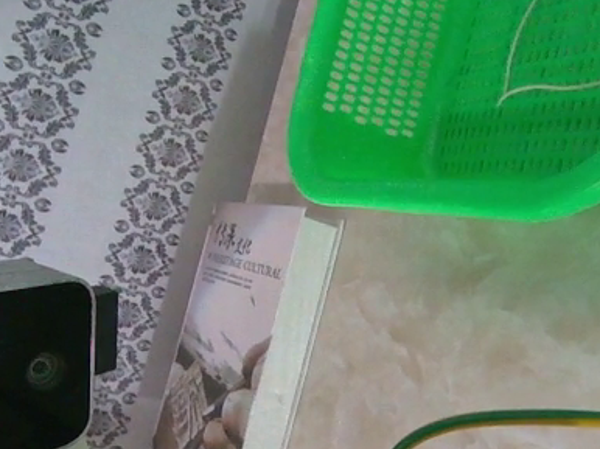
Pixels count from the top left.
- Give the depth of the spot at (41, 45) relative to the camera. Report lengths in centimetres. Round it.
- Close to 62 centimetres.
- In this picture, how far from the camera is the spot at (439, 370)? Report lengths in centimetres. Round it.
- It's 37 centimetres away.
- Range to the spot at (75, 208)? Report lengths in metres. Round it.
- Close to 0.65 metres.
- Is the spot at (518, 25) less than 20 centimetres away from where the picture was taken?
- Nope.
